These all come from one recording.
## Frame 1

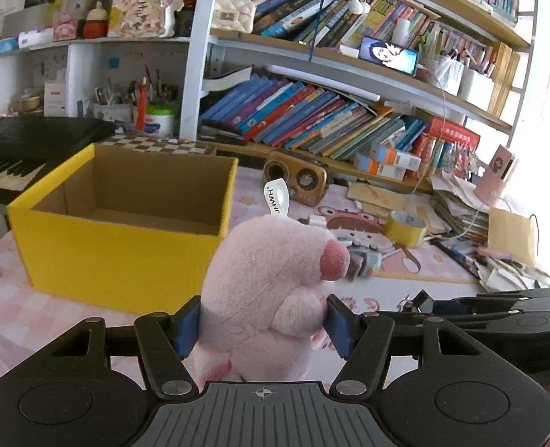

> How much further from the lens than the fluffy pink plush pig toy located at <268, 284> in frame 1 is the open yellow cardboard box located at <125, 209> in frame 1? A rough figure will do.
0.33 m
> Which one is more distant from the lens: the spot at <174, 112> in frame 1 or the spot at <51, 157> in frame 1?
The spot at <174, 112> in frame 1
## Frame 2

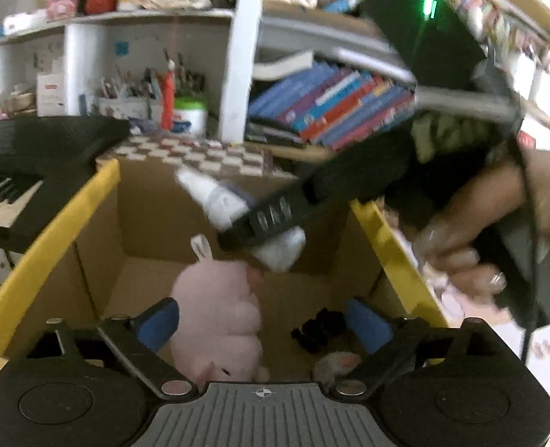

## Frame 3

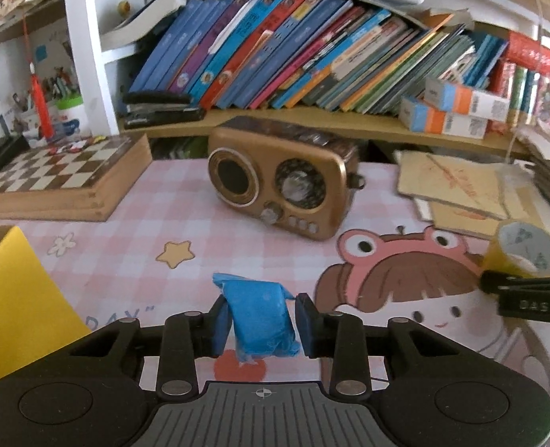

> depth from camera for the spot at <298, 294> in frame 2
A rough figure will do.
0.30 m
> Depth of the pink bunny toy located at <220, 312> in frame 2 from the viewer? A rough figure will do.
0.18 m
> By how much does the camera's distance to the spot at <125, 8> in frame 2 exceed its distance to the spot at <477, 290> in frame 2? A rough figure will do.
0.31 m
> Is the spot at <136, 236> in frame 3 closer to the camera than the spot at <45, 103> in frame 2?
Yes
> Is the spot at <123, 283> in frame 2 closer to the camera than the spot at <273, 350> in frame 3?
No
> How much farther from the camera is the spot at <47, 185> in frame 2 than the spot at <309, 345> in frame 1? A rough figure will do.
0.23 m
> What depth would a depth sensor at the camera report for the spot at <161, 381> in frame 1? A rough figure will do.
0.06 m
